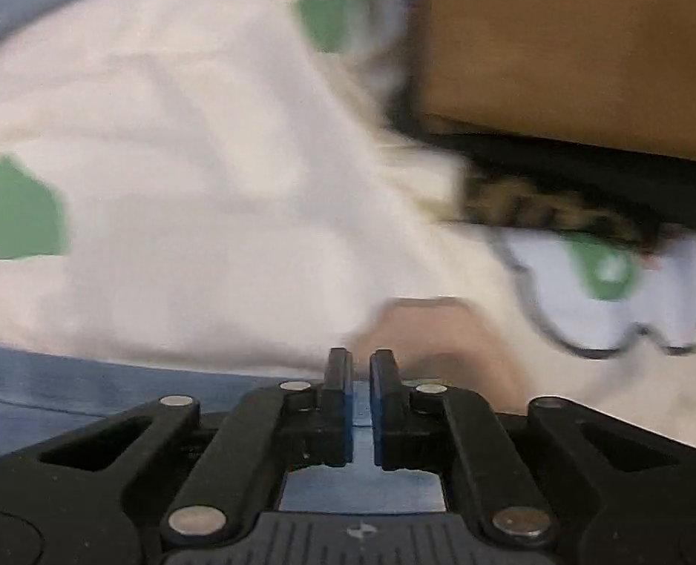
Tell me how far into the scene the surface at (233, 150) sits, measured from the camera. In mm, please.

232 mm

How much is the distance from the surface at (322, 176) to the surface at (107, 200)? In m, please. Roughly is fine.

0.10 m

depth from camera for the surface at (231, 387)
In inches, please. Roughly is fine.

8 in

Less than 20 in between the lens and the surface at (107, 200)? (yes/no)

yes

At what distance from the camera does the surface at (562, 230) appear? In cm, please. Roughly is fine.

22 cm

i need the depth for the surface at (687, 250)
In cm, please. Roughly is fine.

20 cm

